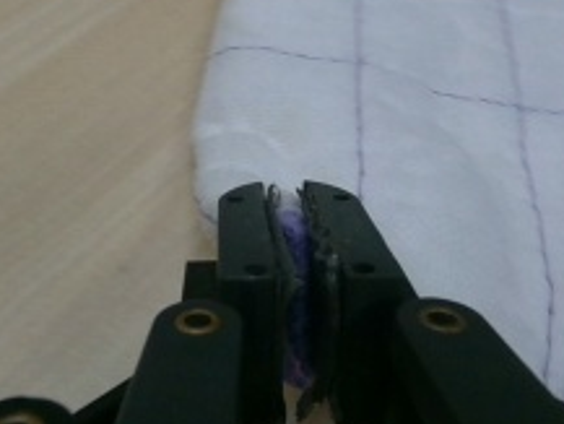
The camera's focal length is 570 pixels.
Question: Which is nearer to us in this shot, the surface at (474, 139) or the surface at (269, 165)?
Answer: The surface at (269, 165).

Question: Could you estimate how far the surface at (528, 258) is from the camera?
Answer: ~12.9 cm.

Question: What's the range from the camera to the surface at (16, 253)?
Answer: ~12.4 cm.

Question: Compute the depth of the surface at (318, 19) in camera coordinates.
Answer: ~17.2 cm.

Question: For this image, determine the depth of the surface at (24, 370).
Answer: ~11.2 cm.

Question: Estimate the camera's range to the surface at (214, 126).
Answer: ~14.1 cm.

